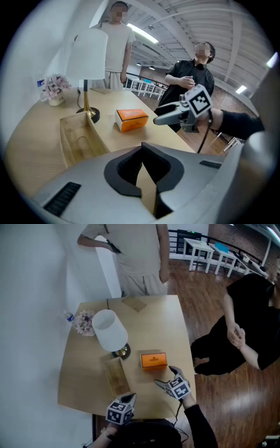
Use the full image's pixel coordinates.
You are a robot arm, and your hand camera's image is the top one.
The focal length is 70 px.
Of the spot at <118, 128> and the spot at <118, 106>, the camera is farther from the spot at <118, 106>.
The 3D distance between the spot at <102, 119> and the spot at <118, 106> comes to 7 inches.
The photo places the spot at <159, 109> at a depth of 11 inches.
